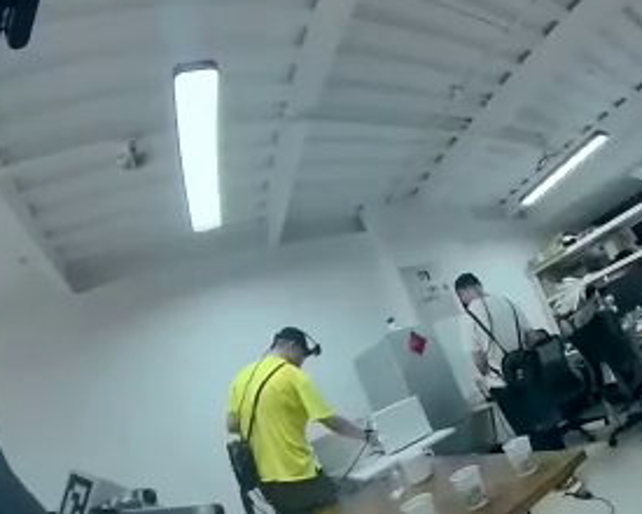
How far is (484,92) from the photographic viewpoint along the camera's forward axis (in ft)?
8.31

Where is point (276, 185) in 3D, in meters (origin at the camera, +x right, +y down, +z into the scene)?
(-0.331, -0.523, 2.823)

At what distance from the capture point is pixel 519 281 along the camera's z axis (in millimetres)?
3636

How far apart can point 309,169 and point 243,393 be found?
1.78 metres

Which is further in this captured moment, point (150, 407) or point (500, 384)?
point (150, 407)

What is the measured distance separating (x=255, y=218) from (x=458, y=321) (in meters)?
2.05

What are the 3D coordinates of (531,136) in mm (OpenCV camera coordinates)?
(1917, -1306, 3125)

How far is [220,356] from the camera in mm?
2735

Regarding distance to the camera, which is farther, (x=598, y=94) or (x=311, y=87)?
(x=598, y=94)

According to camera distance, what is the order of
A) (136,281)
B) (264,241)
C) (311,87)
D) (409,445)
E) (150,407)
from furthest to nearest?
1. (264,241)
2. (136,281)
3. (150,407)
4. (311,87)
5. (409,445)

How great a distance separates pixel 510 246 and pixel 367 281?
192.3cm

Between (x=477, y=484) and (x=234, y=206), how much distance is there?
2.79 m

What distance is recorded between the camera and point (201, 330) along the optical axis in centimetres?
281.2

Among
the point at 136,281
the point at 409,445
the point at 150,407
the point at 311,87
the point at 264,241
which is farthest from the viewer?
the point at 264,241

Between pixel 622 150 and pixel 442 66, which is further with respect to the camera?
pixel 622 150

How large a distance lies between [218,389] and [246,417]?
2.809 feet

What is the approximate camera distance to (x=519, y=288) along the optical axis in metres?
3.58

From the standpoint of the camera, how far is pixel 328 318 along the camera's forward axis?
3035 mm

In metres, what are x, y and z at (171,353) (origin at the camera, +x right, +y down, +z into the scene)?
(-1.141, 0.655, 2.683)

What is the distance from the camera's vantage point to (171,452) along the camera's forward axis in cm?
233.4

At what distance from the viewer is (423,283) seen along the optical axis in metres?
3.25

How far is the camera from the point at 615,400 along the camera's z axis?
1.68 metres

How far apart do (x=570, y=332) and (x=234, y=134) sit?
101.32 inches
